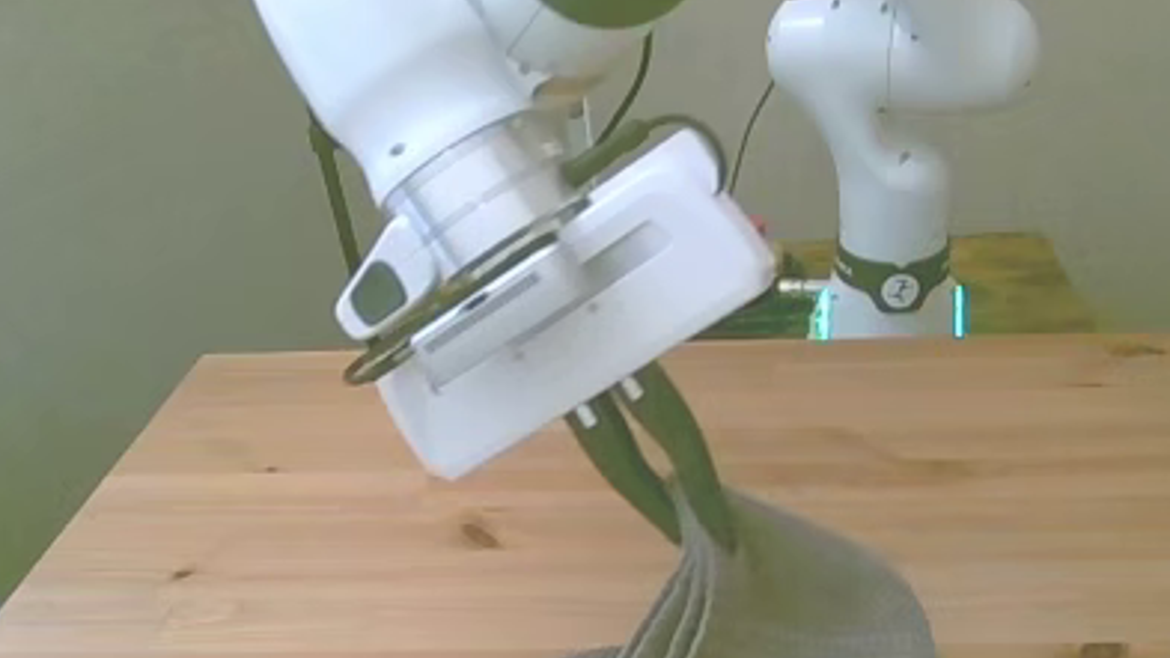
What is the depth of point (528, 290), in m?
0.546
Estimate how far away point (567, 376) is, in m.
0.552
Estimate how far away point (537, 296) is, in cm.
54.6
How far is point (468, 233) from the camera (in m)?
0.513
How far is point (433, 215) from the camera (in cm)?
51.3
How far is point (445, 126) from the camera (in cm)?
50.6
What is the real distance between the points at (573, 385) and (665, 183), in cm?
10.6
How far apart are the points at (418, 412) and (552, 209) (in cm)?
12.6
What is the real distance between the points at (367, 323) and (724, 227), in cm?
17.5
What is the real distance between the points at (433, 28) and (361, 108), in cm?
4.6
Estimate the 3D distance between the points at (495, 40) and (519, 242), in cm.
10.1
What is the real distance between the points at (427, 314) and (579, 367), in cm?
7.4
